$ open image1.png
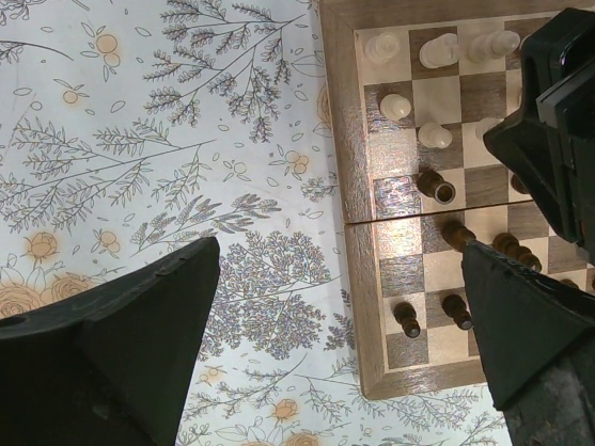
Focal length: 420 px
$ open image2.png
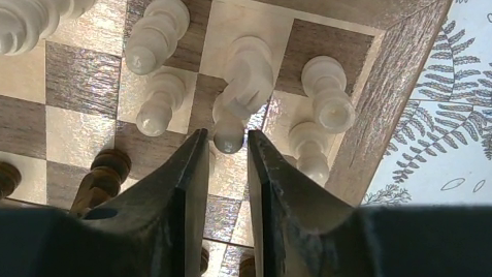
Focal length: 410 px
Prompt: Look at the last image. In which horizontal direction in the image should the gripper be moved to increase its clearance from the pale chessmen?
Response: Left.

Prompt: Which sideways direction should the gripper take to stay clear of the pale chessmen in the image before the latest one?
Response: Left.

